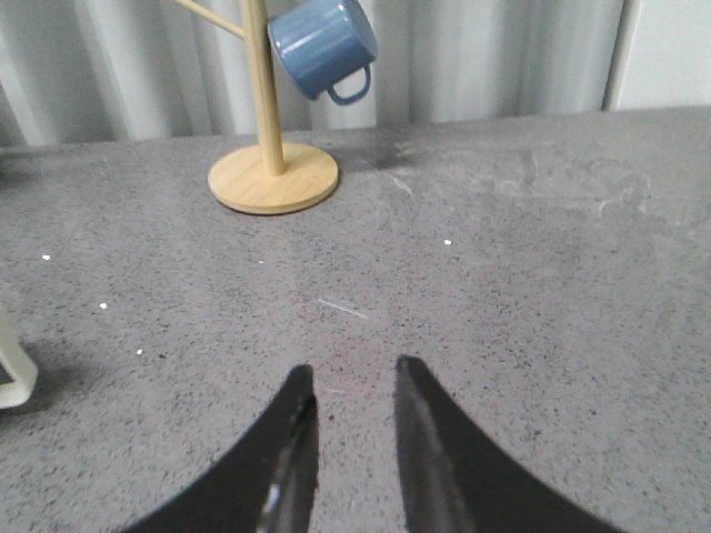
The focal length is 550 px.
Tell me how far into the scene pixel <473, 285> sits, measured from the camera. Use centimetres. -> About 40.4 cm.
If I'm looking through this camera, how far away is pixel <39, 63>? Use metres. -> It's about 0.619 m away.
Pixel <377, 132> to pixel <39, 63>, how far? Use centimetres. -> Estimated: 38.7 cm.
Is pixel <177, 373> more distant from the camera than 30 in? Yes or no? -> No.
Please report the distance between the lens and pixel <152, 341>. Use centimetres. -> The depth is 37.5 cm.
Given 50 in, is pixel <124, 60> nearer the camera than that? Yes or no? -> Yes.
